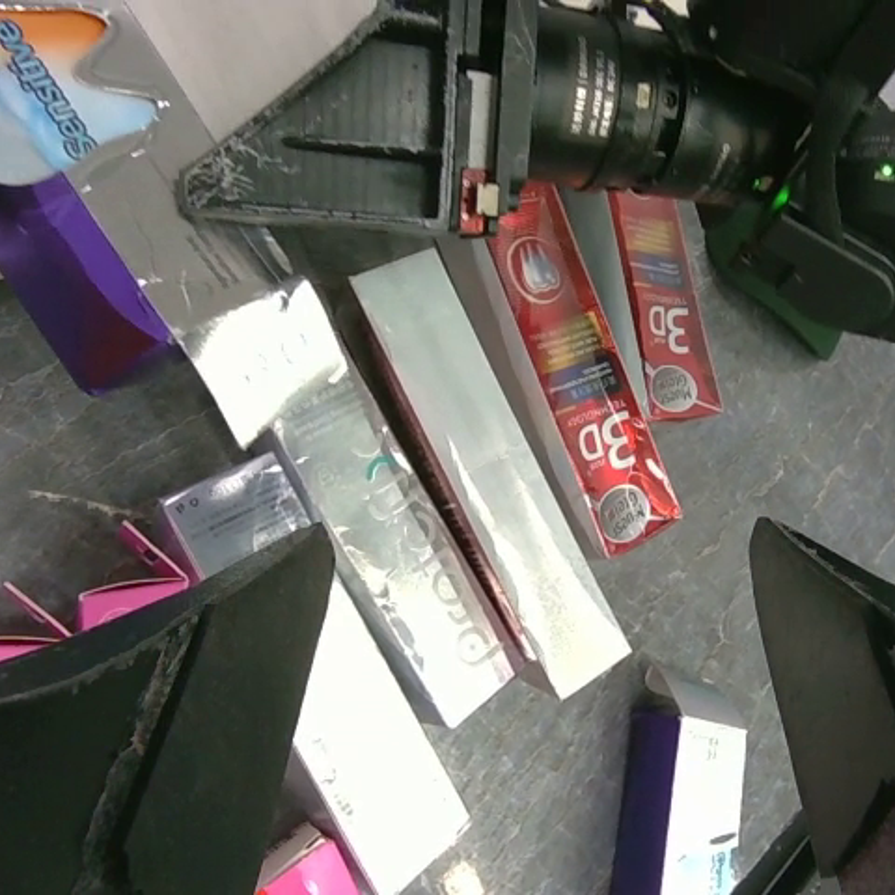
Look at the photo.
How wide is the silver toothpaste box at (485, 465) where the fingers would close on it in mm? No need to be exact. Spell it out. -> Forty-one millimetres
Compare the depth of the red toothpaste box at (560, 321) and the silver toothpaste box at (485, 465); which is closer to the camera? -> The silver toothpaste box
